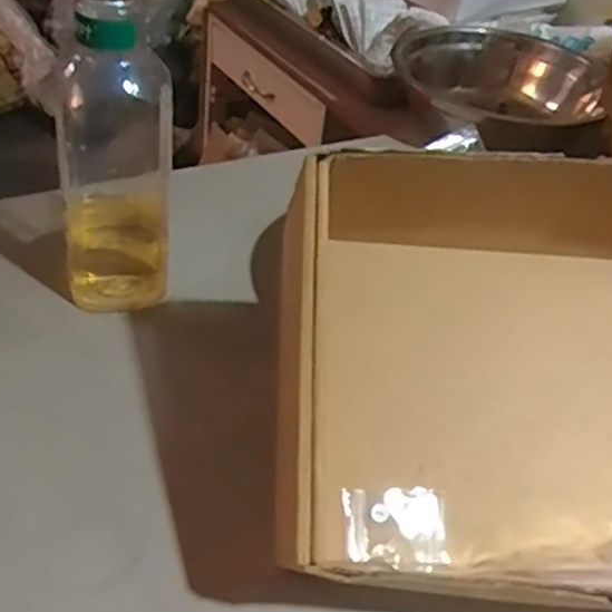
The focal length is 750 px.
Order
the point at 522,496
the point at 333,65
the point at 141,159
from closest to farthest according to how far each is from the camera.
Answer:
the point at 522,496
the point at 141,159
the point at 333,65

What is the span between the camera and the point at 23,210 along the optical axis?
65.6cm

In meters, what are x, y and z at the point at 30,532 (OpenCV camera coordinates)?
(-0.156, 0.128, 0.415)

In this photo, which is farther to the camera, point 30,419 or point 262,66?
point 262,66

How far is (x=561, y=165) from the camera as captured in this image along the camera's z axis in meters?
0.41

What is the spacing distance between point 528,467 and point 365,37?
696 millimetres

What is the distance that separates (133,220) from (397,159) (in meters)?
0.26

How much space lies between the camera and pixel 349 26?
39.13 inches

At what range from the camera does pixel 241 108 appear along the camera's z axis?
1.38 metres

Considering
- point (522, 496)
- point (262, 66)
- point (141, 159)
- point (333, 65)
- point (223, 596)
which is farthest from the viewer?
point (262, 66)

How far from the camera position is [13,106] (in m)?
2.32

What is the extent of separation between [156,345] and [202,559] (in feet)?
0.56

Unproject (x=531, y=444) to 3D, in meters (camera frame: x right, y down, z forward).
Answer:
(0.136, 0.083, 0.459)

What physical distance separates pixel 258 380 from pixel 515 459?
0.17 metres

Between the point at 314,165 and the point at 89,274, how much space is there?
0.25 m

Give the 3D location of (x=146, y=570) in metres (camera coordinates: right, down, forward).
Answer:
(-0.088, 0.145, 0.408)

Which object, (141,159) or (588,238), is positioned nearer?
(588,238)

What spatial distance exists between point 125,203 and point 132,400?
16.6cm

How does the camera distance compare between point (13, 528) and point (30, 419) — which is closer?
point (13, 528)

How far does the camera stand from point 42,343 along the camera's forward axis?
20.92 inches

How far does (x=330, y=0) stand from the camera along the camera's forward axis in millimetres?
1031

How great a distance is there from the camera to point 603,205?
45.1 centimetres

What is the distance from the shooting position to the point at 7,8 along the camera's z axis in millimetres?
1839
